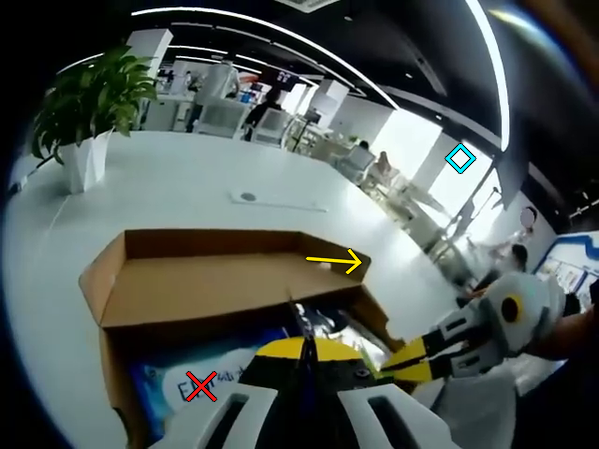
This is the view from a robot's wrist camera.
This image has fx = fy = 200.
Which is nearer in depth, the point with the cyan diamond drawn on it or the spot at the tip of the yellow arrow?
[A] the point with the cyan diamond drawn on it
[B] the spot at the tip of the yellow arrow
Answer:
B
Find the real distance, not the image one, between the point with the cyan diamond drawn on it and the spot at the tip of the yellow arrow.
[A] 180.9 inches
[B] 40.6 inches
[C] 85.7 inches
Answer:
A
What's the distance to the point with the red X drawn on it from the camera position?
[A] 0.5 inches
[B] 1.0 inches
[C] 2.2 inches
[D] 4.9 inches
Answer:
D
